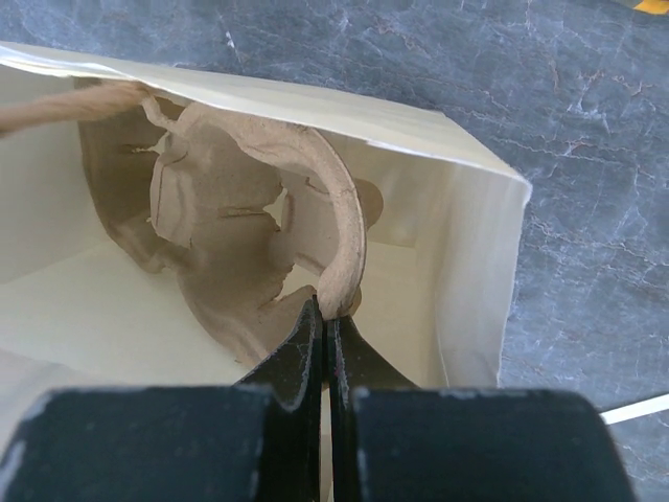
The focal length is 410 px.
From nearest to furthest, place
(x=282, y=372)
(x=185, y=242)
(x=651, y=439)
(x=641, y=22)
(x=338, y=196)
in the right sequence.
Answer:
(x=282, y=372), (x=338, y=196), (x=185, y=242), (x=641, y=22), (x=651, y=439)

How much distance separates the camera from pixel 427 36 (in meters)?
0.299

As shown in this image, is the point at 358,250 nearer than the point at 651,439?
Yes

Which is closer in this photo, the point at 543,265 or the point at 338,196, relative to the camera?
the point at 338,196

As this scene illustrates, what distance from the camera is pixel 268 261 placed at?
0.653ft

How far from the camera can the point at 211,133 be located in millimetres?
161

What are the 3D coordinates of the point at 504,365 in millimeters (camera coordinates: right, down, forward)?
(153, 101, 362)

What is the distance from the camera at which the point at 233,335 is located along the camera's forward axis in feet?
0.568

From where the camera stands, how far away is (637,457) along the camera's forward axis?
0.367 m

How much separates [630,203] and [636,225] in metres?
0.018

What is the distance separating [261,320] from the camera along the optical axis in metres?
0.174

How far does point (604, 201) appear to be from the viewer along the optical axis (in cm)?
31.1

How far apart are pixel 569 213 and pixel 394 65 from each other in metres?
0.178

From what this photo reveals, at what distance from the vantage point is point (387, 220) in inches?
13.40

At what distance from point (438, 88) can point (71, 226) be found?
267 millimetres

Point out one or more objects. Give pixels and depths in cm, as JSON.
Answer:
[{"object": "pulp cup carrier", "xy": [251, 221], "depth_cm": 19.5}]

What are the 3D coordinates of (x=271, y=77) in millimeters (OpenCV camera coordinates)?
(-49, -138, 324)

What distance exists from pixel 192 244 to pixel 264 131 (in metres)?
0.076
